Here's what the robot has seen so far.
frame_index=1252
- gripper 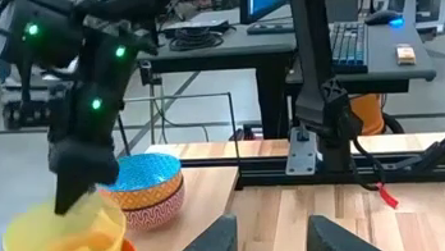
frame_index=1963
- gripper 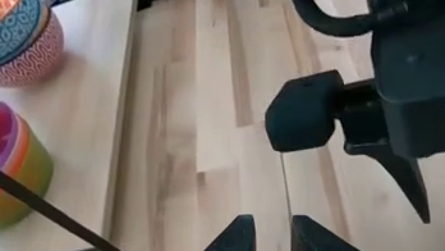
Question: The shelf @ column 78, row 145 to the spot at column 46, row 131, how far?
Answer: 5.6 cm.

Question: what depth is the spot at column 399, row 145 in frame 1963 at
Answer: 16.1 cm.

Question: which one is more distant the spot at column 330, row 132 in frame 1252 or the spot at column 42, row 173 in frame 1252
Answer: The spot at column 42, row 173 in frame 1252.

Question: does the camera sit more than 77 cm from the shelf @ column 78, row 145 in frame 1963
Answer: No.

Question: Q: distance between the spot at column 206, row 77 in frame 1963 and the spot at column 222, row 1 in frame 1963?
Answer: 13.9 cm.

